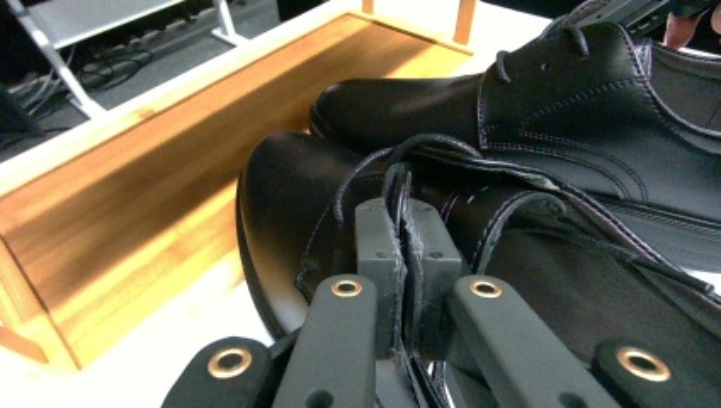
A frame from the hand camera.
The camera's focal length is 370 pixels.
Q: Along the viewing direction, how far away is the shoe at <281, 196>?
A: Around 187 mm.
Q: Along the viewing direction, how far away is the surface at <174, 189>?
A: Around 296 mm.
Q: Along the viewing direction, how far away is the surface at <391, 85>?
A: Around 240 mm.
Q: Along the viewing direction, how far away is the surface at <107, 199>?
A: Around 292 mm.
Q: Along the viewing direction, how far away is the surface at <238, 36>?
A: Around 1928 mm.
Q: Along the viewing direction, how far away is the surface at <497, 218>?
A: Around 99 mm.
